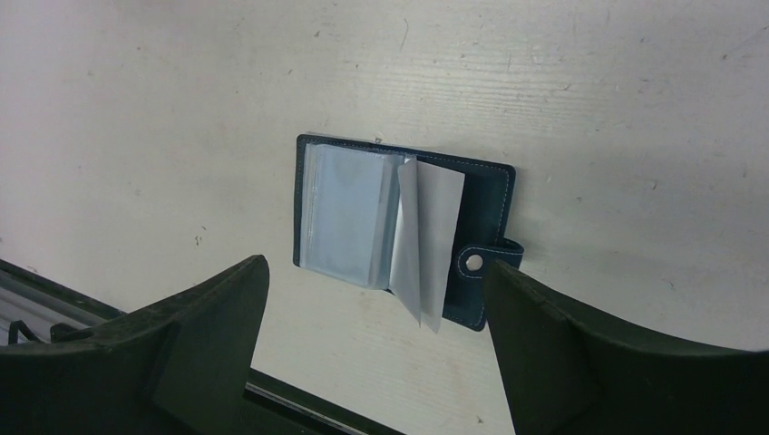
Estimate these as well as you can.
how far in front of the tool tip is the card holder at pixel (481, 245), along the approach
About 4.5 cm
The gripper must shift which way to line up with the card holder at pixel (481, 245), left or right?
Right
